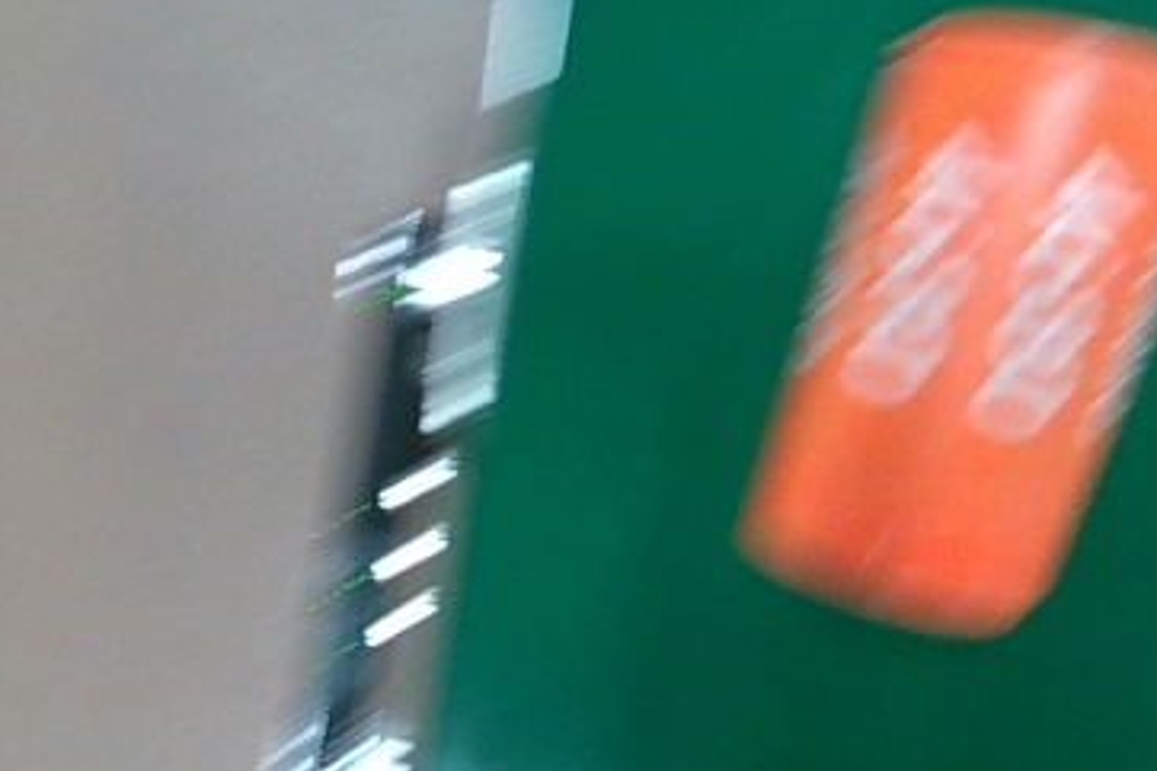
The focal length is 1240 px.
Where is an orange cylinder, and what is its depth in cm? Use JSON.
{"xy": [998, 324], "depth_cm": 20.1}
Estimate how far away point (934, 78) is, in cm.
19.6
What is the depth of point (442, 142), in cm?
27.9
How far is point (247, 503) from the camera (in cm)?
30.9
